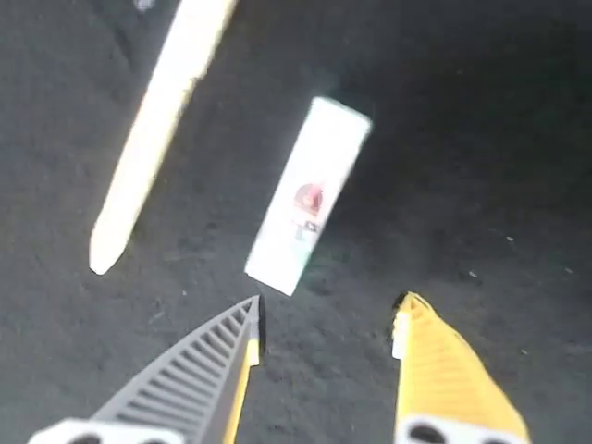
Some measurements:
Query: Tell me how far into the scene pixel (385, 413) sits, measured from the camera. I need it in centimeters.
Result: Roughly 19 centimeters.
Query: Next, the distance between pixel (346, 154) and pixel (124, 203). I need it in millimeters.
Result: Looks like 104 millimeters.
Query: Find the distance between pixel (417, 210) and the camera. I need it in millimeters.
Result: That's 163 millimeters.
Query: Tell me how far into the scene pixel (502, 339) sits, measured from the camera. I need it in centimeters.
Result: About 17 centimeters from the camera.
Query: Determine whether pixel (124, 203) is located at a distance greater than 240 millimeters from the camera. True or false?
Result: False.
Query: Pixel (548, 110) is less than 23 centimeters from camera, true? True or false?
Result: True.
